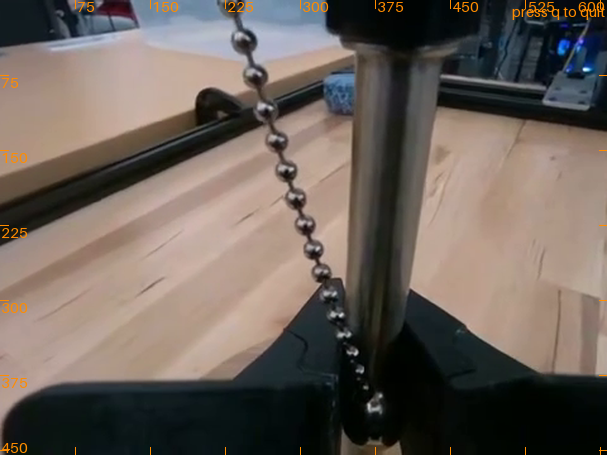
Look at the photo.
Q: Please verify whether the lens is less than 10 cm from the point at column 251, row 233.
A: no
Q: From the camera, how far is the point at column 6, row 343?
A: 20.5 cm
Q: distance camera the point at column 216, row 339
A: 20.3 cm
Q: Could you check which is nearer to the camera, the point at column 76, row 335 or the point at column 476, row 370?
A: the point at column 476, row 370
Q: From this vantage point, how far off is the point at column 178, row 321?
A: 21.7 cm
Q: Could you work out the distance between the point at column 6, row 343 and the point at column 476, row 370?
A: 22.7 cm
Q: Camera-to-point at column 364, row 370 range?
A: 7.5 cm
